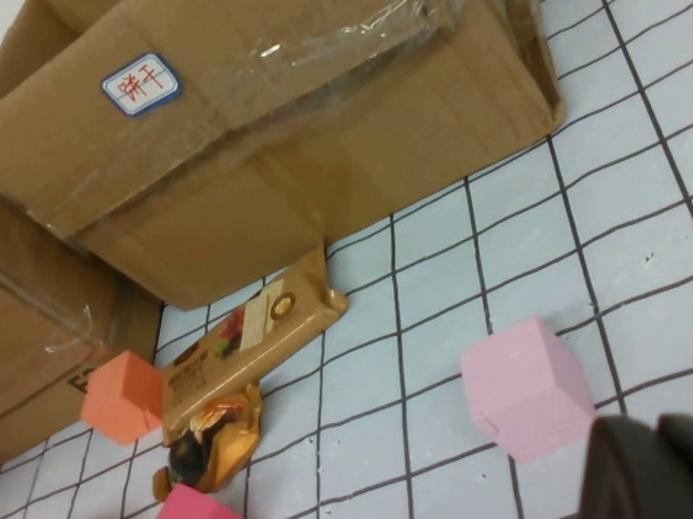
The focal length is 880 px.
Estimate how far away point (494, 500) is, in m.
0.354
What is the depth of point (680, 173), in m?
0.391
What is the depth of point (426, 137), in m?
0.453
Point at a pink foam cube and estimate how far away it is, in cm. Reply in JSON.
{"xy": [525, 387], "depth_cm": 33.0}
